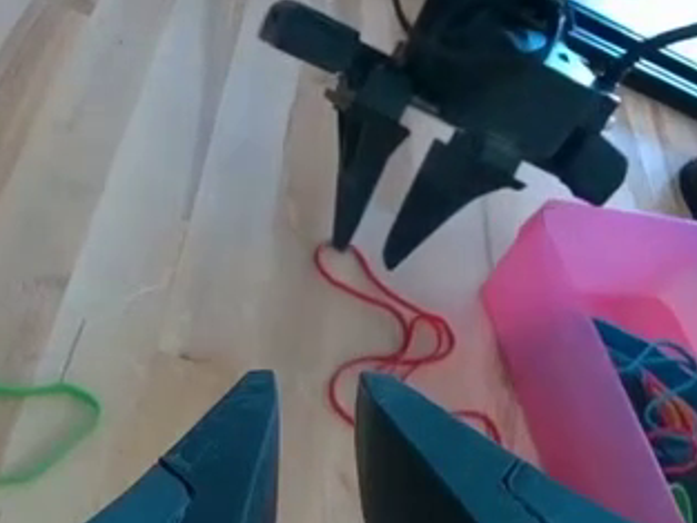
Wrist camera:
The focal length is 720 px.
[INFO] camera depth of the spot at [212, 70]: 0.449m
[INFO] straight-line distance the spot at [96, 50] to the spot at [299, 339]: 0.209m
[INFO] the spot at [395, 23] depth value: 0.586m
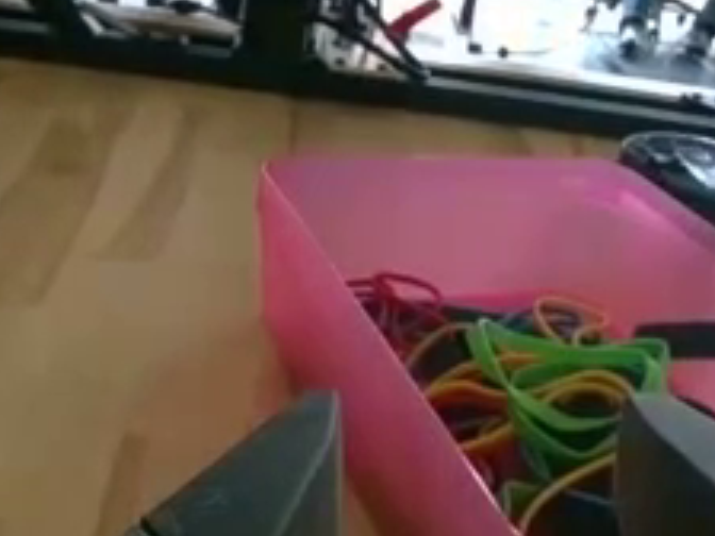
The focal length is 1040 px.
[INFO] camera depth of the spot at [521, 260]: 0.504m
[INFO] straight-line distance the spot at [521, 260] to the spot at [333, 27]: 0.305m
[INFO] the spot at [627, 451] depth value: 0.103m
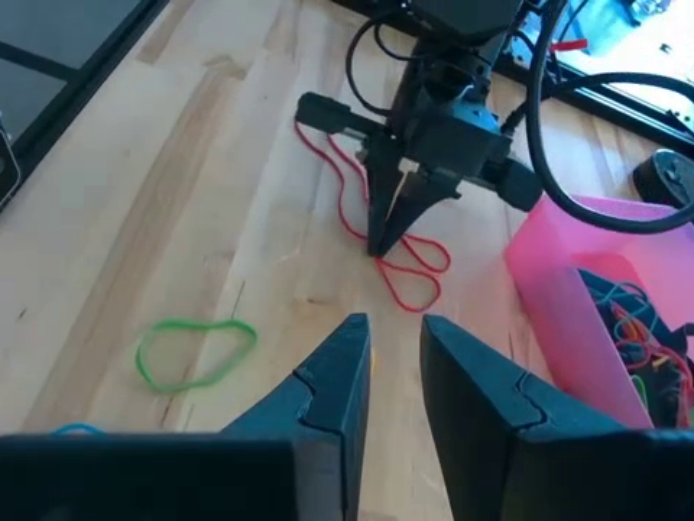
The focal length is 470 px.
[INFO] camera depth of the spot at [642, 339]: 0.385m
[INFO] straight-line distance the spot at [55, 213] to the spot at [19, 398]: 0.119m
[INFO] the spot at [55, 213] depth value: 0.303m
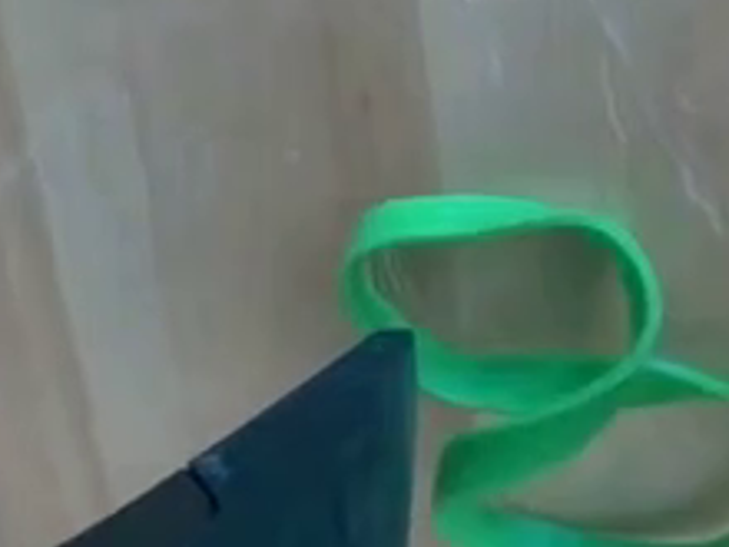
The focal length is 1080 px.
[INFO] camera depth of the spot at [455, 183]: 0.105m
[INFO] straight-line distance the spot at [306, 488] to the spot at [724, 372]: 0.049m
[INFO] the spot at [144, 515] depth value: 0.072m
